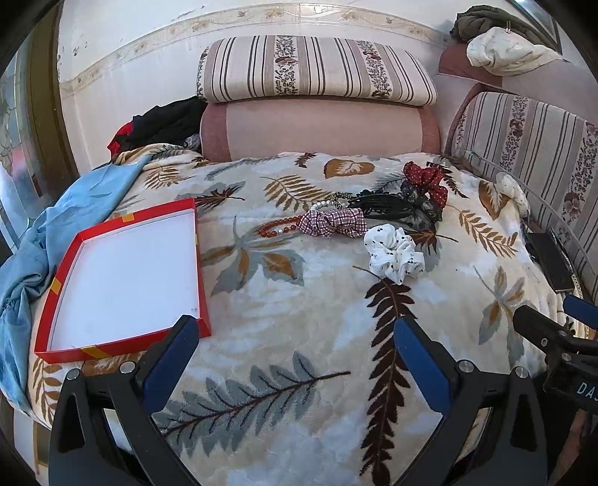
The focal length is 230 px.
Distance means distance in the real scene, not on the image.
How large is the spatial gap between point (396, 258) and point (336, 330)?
0.10 meters

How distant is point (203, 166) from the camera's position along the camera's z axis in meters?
0.58

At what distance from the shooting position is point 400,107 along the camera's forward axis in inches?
22.92

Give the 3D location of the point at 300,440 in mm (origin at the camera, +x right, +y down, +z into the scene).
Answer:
(2, 149, 135)

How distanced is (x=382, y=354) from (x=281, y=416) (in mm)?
107

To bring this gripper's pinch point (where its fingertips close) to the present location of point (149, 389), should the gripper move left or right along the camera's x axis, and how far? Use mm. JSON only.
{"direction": "left", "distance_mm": 51}

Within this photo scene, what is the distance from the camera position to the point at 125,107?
0.68 metres

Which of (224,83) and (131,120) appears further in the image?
(131,120)

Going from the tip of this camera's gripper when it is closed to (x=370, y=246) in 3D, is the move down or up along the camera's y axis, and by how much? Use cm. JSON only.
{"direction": "up", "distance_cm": 3.9}

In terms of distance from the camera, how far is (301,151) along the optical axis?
2.104 ft

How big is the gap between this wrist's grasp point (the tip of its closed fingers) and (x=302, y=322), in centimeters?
9.9

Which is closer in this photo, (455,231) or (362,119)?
(455,231)

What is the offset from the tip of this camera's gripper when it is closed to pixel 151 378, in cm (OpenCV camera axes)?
(-5.2, 1.0, -7.0)

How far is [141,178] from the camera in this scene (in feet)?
1.69

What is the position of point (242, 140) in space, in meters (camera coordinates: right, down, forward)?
(-0.163, -0.325, 0.612)

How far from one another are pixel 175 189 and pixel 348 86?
1.720 ft

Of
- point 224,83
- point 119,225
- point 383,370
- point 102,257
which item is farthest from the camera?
point 224,83

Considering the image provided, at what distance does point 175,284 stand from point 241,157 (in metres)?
0.50

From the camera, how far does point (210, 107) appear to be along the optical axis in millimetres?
596

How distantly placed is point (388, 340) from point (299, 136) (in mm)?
598

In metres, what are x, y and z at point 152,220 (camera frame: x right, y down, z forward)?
(-0.258, -0.053, 0.349)

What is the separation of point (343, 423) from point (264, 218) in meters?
0.30

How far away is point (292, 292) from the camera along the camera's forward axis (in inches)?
9.99

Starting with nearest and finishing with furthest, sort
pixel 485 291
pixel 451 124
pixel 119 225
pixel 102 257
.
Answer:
pixel 485 291 < pixel 102 257 < pixel 119 225 < pixel 451 124

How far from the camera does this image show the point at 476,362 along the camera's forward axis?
0.17 m

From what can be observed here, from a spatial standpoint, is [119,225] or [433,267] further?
[119,225]

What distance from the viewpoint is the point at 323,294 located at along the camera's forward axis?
251mm
